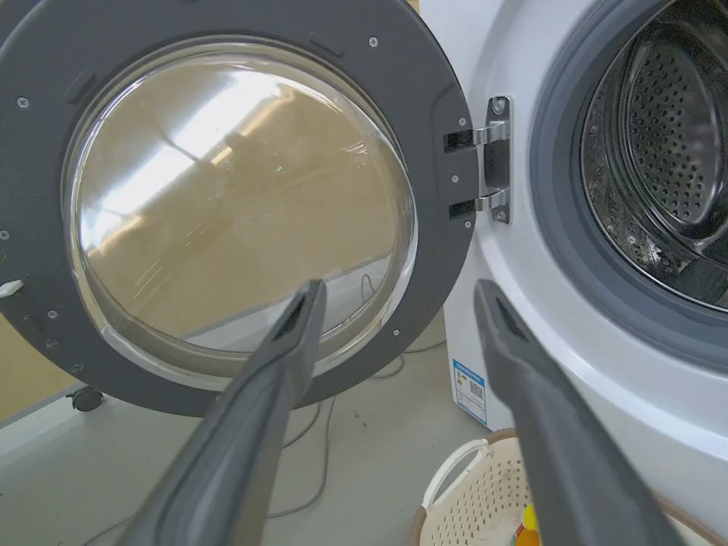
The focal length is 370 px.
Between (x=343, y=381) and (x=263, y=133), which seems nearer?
(x=263, y=133)

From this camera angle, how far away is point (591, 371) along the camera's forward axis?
0.403 m

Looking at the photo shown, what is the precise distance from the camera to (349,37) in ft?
0.990

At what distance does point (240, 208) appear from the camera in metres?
0.336

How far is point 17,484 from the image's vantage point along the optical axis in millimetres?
729

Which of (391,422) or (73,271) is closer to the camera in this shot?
(73,271)

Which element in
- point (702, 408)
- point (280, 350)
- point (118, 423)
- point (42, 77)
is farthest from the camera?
point (118, 423)

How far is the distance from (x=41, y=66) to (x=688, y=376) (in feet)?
1.914

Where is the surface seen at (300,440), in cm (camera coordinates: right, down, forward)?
(-12.1, 32.3, 72.6)

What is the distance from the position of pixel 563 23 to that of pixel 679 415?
1.258ft

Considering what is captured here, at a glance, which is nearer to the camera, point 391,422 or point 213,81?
point 213,81

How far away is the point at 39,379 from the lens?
851 millimetres

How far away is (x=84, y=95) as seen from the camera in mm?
278

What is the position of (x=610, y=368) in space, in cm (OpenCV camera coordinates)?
(27.1, 10.5, 38.6)

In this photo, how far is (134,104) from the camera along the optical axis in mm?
290

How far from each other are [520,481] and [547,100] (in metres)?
0.481

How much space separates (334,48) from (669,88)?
57.0 centimetres

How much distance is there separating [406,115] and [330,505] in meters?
0.586

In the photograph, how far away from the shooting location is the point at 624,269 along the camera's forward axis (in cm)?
38.6

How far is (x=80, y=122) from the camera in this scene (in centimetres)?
28.5

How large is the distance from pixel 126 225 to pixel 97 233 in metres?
0.024

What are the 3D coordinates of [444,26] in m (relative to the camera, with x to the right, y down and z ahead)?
(0.085, -0.262, 0.383)

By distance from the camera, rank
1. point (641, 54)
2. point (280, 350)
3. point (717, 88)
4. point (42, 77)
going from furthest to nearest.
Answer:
point (641, 54)
point (717, 88)
point (42, 77)
point (280, 350)
